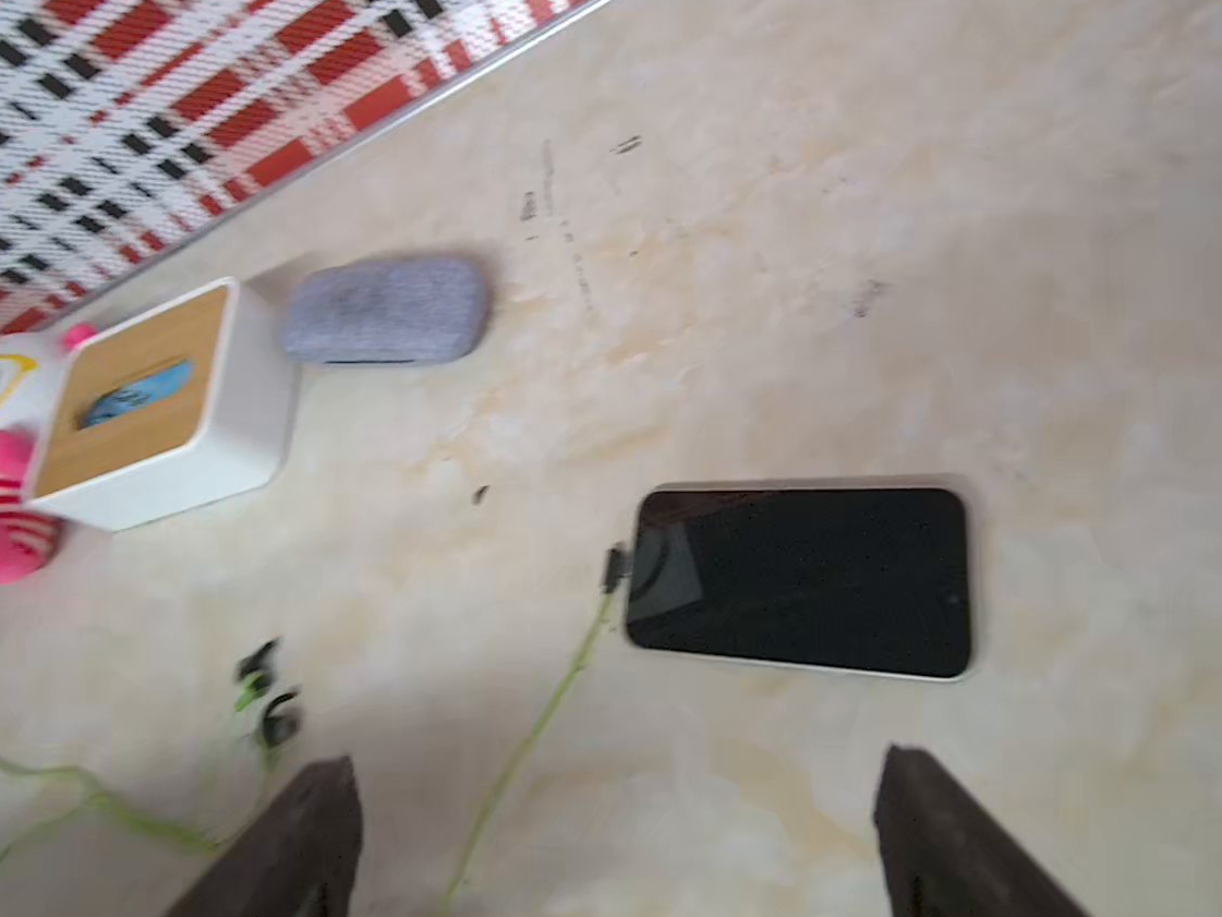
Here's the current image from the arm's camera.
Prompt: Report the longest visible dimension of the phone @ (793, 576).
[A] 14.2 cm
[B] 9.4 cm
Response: A

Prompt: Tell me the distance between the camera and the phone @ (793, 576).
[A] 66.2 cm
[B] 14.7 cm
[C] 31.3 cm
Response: C

